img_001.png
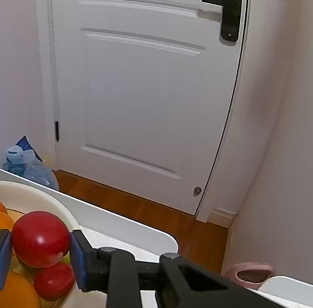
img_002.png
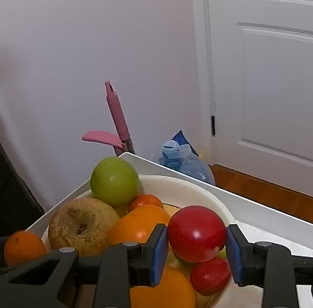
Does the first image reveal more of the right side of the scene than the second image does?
Yes
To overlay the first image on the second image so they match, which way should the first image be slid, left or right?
Right
